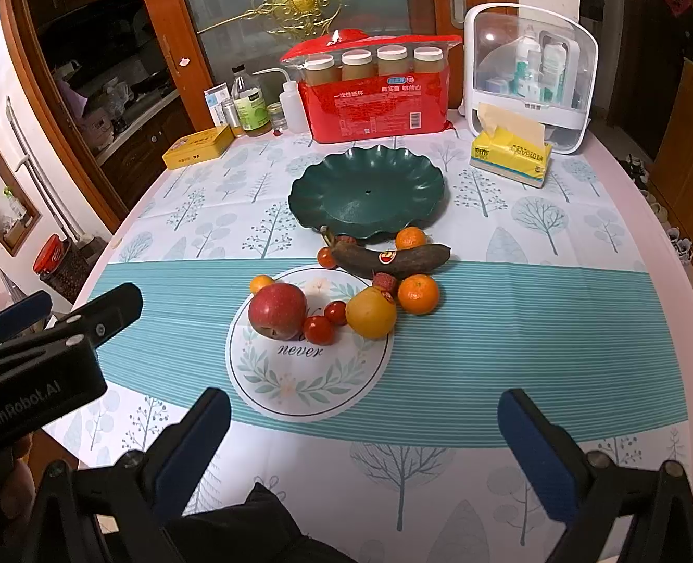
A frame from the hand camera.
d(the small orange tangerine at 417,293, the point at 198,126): 88.7cm
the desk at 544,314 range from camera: 31.8cm
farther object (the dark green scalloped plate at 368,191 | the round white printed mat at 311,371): the dark green scalloped plate
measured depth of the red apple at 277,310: 32.0cm
